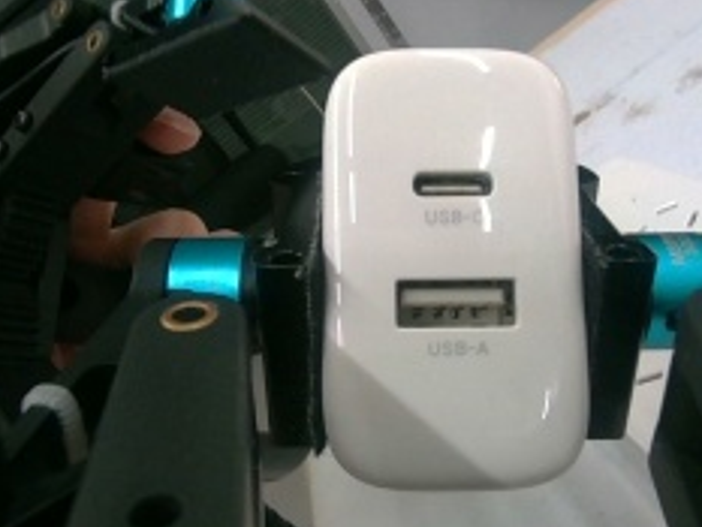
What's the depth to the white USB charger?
~8.8 cm
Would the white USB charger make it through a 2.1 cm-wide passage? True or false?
false
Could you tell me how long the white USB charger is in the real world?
~6.1 cm
